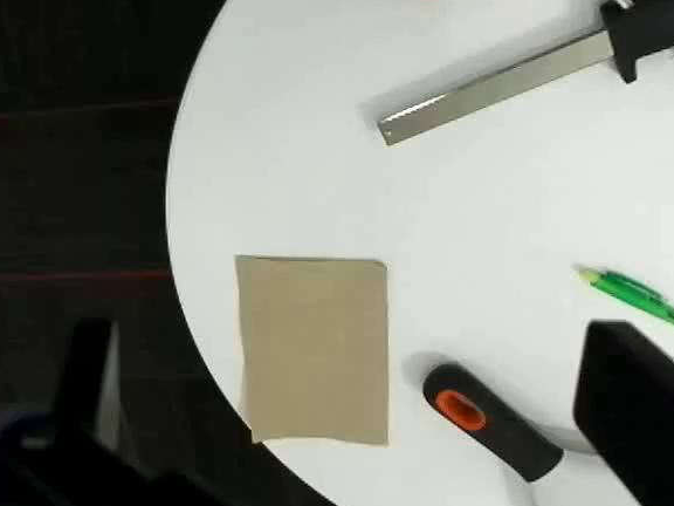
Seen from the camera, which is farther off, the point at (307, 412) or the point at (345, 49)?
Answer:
The farther one is the point at (307, 412).
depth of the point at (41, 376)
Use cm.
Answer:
161.2 centimeters, roughly.
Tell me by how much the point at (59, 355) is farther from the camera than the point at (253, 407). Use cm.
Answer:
I'd say 91.5 centimeters.
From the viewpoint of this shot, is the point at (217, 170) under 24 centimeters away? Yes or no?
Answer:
no
